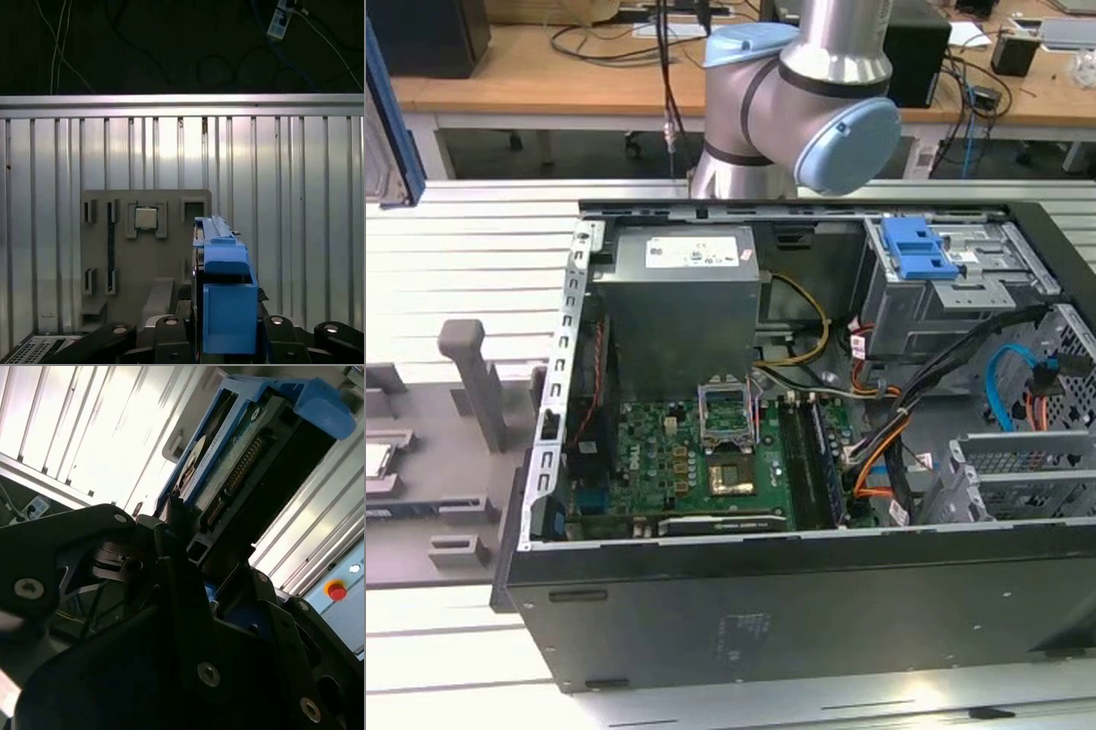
I'm trying to tell which is farther from the camera, the disk at [224, 288] or the point at [354, 39]. Answer: The point at [354, 39].
Give me the range from the camera to the point at [202, 135]. Answer: Roughly 494 millimeters.
How much distance lies between the disk at [224, 288] and the point at [153, 235], point to point? Answer: Roughly 376 millimeters.
Give me the depth of the point at [136, 69]. Answer: Roughly 1341 millimeters.
Looking at this photo, is the point at [324, 215] or the point at [224, 17] farther from where the picture was taken? Answer: The point at [224, 17].
Which one's further back, the point at [153, 235] or the point at [287, 60]? Answer: The point at [287, 60].
